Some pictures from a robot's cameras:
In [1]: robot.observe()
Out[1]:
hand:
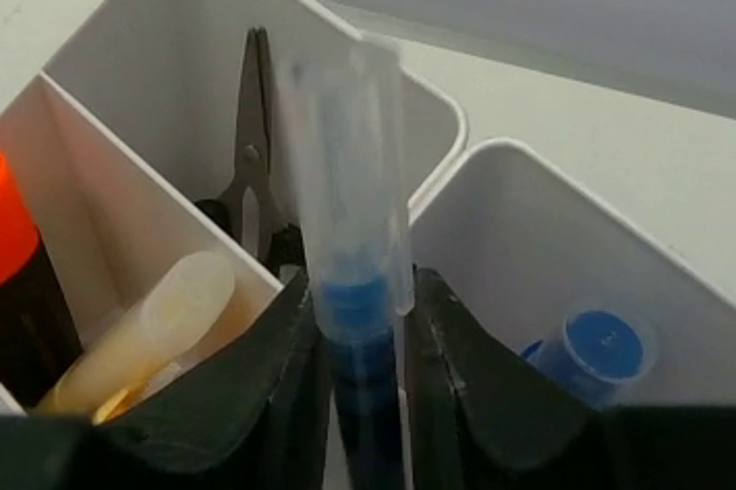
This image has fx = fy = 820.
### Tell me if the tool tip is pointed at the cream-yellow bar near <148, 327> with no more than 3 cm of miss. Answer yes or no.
No.

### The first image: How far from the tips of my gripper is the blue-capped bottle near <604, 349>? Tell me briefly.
4.4 cm.

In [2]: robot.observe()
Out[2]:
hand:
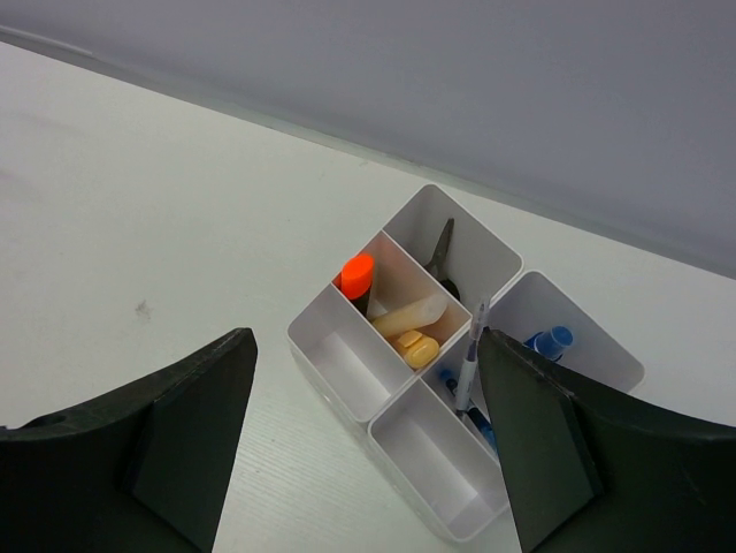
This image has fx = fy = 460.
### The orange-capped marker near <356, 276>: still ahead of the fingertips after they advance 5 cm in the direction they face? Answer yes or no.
Yes.

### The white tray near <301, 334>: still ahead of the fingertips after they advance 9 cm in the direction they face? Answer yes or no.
Yes.

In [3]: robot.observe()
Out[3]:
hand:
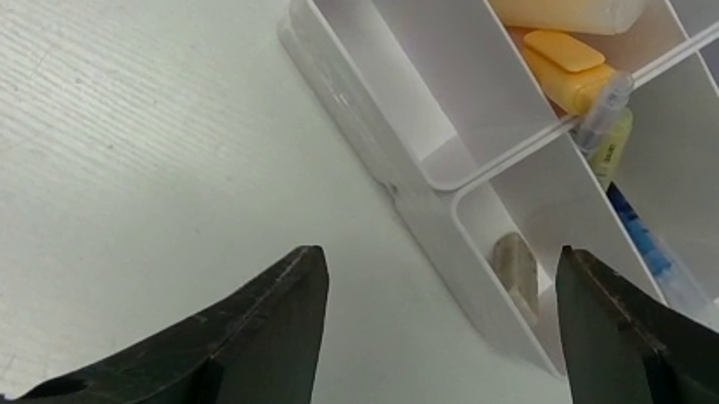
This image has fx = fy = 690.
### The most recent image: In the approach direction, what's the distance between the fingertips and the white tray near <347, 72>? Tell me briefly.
Around 11.0 cm forward.

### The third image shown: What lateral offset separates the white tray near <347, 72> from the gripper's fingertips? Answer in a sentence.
I'd say 3.4 cm to the left.

